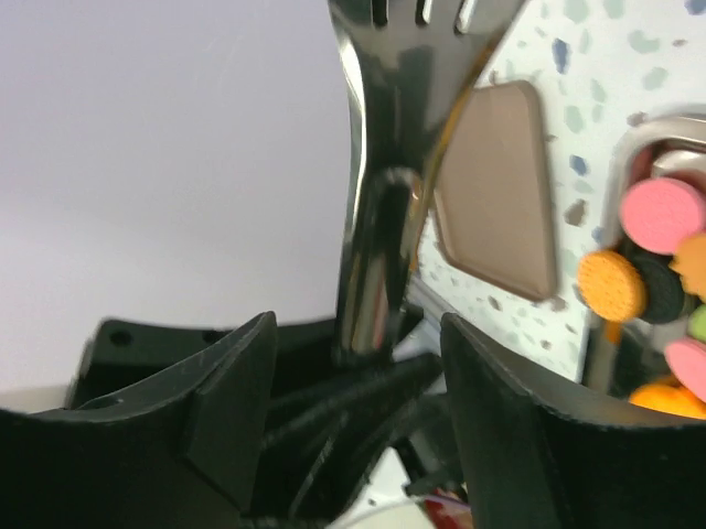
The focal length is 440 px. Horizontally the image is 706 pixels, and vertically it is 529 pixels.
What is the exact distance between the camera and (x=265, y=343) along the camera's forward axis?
0.133m

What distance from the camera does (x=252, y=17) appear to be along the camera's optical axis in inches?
18.79

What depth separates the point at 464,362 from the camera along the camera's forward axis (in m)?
0.114

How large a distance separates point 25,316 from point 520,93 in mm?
584

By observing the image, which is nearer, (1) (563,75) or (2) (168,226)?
(1) (563,75)

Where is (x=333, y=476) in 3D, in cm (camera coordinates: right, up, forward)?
(-1.1, -7.8, 16.4)

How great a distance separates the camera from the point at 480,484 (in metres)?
0.100

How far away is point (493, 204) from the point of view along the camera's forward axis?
0.407 m

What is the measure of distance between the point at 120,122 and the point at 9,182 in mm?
129

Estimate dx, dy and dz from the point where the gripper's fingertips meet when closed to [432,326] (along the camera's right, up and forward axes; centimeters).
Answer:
(10.8, -6.5, 50.1)

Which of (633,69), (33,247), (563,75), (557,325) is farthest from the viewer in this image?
(33,247)

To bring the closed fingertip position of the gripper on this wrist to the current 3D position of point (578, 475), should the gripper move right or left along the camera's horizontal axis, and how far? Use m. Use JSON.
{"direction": "right", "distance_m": 0.030}

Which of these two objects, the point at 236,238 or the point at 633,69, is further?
the point at 236,238

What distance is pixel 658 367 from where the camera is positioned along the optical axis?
291mm

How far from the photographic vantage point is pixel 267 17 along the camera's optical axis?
483mm

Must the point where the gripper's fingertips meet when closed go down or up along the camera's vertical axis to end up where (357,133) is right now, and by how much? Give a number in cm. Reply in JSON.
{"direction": "up", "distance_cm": 4.9}

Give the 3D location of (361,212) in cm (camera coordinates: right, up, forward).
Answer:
(0.0, 1.5, 10.9)

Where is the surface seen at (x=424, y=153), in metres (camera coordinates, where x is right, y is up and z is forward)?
(0.014, 0.027, 0.100)

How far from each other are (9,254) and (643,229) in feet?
1.979

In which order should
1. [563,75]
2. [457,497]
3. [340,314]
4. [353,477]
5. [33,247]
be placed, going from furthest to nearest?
[33,247] → [457,497] → [563,75] → [353,477] → [340,314]

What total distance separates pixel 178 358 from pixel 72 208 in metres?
0.428

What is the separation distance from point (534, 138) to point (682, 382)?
0.630 feet

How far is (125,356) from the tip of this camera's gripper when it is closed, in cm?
8.3

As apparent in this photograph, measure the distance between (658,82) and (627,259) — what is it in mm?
103

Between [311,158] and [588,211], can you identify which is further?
[311,158]

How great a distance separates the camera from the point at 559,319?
0.374m

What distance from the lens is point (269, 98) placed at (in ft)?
1.701
